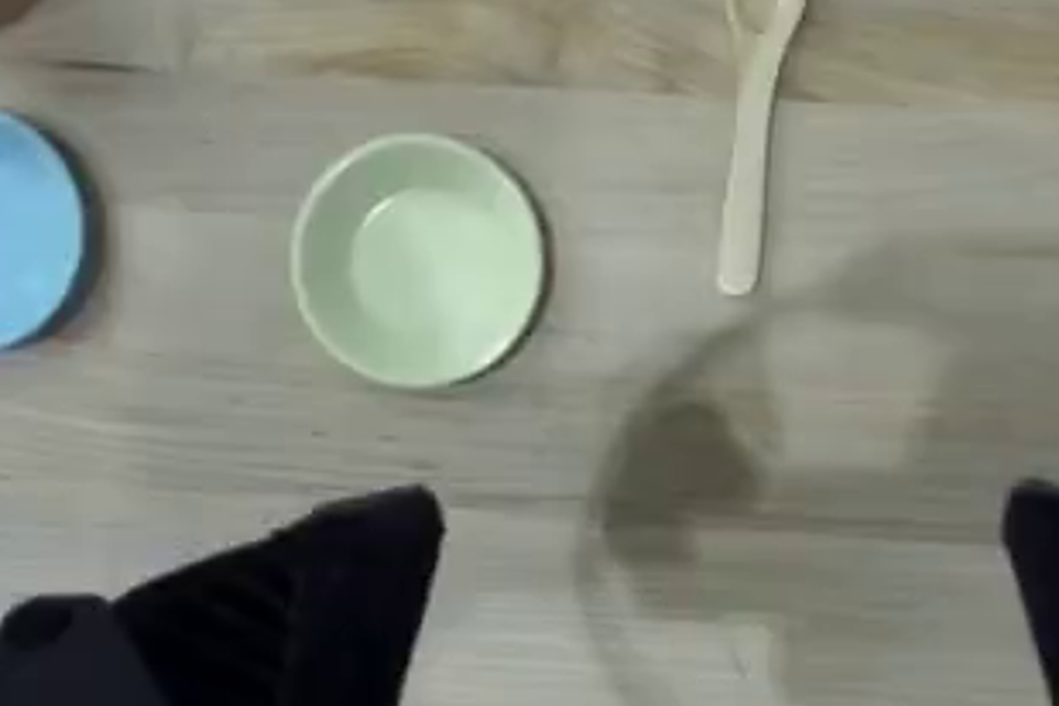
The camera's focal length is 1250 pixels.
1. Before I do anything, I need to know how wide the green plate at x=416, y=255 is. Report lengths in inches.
3.2
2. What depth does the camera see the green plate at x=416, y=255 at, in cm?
39.8
